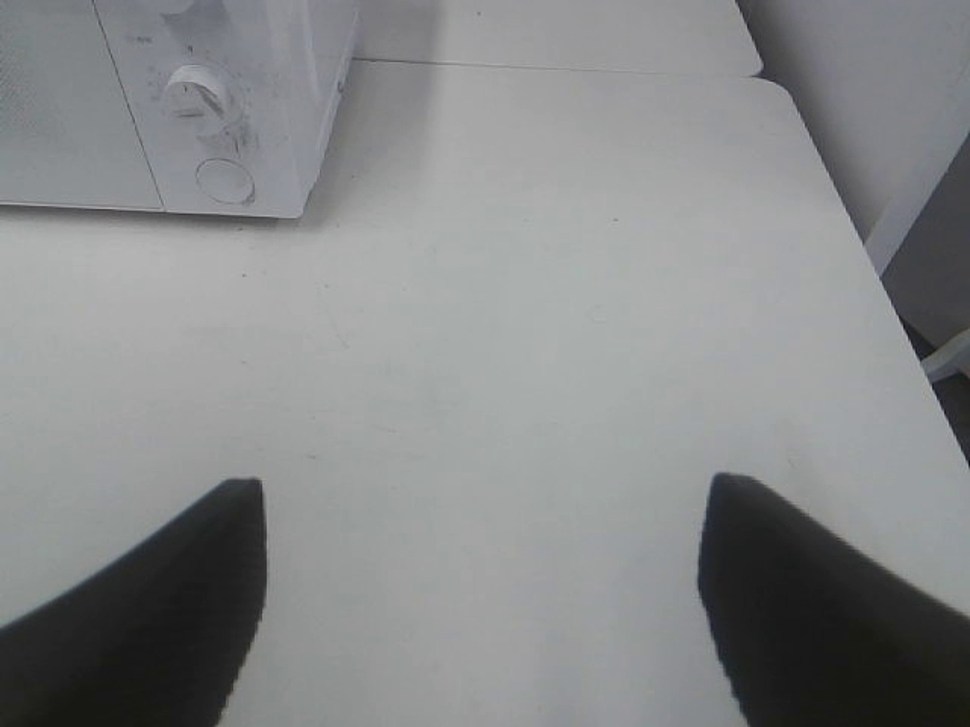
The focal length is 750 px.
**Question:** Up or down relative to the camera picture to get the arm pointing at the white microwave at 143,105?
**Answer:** up

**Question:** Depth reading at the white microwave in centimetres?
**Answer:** 45.7 cm

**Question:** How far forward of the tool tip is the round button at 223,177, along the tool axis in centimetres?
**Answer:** 40.2 cm

